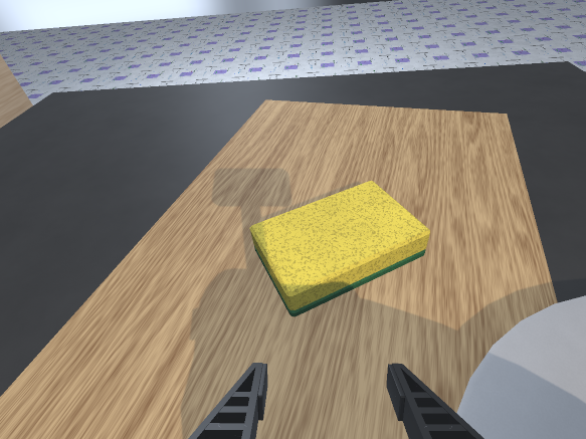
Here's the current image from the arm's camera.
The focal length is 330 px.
how far away is pixel (504,92) from the sponge at (337,245)
Reply in plain English.
The Euclidean distance from the sponge at (337,245) to pixel (504,92) measures 35 cm.
As seen in the photo, which lies farther from the camera: pixel (504,92) or the sponge at (337,245)? Reply in plain English.
Between pixel (504,92) and the sponge at (337,245), the one lying at greater depth is pixel (504,92).
How much is the distance from pixel (141,177) to pixel (257,338)? Reply in plain English.
The segment joining pixel (141,177) and pixel (257,338) has a length of 22 cm.
